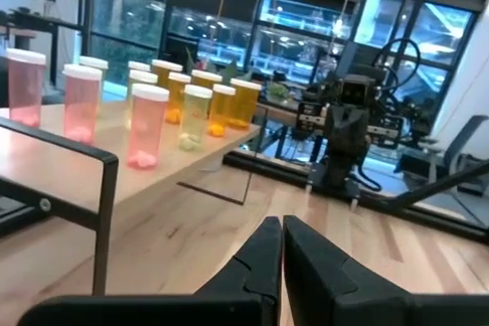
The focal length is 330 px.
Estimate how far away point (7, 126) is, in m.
0.176
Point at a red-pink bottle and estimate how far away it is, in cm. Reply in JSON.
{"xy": [80, 100], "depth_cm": 25.7}
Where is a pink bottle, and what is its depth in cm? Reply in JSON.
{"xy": [27, 61], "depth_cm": 25.6}
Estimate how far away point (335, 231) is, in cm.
58.1
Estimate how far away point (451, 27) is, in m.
3.917
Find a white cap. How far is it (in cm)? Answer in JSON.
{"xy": [148, 92], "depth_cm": 23.2}
